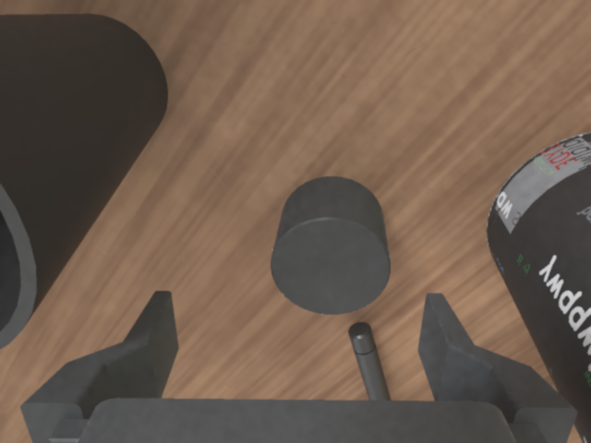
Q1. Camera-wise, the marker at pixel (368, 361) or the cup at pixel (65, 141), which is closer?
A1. the cup

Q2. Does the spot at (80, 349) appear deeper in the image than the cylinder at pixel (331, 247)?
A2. yes

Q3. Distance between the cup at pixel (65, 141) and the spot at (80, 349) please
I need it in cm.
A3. approximately 19.1 cm

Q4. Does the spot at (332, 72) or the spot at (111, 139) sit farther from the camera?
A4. the spot at (332, 72)

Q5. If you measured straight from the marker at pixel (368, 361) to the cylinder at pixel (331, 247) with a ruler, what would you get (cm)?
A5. approximately 8.6 cm

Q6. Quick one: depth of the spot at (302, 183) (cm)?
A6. approximately 18.9 cm

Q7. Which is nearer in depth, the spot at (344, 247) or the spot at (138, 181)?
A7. the spot at (344, 247)

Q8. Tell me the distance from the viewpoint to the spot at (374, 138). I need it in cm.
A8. approximately 17.7 cm

